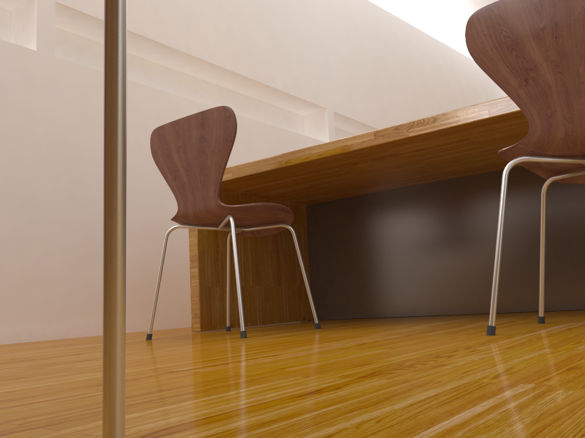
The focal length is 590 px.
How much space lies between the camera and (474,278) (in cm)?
234

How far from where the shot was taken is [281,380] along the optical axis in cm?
69

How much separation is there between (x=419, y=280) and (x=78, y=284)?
4.73 feet

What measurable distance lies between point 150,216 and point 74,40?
957 millimetres

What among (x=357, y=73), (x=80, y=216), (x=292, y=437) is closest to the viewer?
(x=292, y=437)

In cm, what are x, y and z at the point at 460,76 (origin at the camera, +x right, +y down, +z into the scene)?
(190, -162, 659)

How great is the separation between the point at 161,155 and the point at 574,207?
58.2 inches

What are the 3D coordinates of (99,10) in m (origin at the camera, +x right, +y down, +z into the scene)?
(-0.91, -0.99, 2.78)

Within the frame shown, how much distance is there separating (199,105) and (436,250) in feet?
5.09

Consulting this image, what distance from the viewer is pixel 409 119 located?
17.5 feet

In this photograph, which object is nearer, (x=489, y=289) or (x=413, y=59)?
(x=489, y=289)

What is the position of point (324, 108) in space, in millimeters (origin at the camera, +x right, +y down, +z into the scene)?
(231, -802, 4255)

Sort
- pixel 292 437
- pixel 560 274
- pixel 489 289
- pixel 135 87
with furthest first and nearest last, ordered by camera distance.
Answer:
pixel 135 87
pixel 489 289
pixel 560 274
pixel 292 437

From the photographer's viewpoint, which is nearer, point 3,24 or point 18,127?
point 18,127

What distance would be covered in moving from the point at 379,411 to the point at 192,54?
119 inches

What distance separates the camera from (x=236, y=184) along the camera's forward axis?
2.30 meters

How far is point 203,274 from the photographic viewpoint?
2.29 metres

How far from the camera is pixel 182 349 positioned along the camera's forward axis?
132 centimetres

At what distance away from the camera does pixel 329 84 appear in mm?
4331

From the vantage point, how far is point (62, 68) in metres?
2.58

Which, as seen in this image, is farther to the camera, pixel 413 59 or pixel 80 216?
pixel 413 59

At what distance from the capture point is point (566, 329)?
122cm

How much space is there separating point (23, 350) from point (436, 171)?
1548 mm
